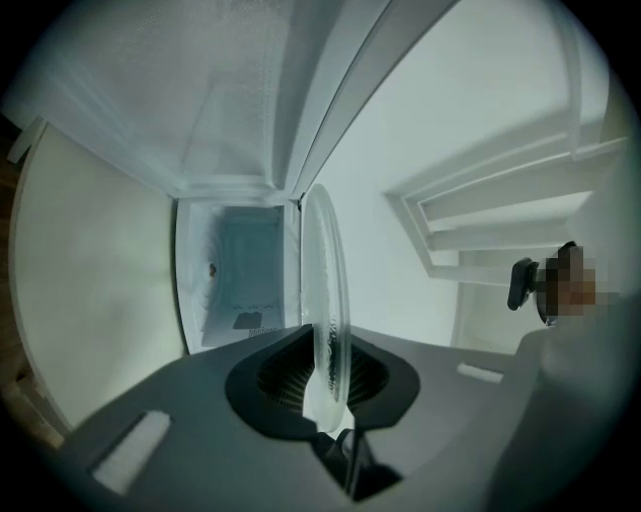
Need to know if the spot at 250,236 is further from the camera than the spot at 214,240. True or false?
Answer: true
Distance between the spot at 250,236 and the spot at 412,182 please
(Unit: m)
Answer: roughly 0.821m
Can you tell how much farther the camera is from the spot at 265,255 than from the spot at 247,361 in m?
Answer: roughly 0.454m
How much more remote from the camera is the spot at 432,328 than the spot at 412,182 in m?
Answer: roughly 0.323m
